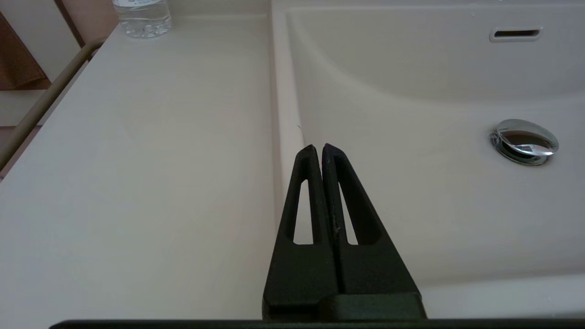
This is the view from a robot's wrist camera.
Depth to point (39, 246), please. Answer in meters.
0.220 m
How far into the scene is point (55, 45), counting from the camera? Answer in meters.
0.507 m
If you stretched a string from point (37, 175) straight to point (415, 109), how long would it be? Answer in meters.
0.437 m
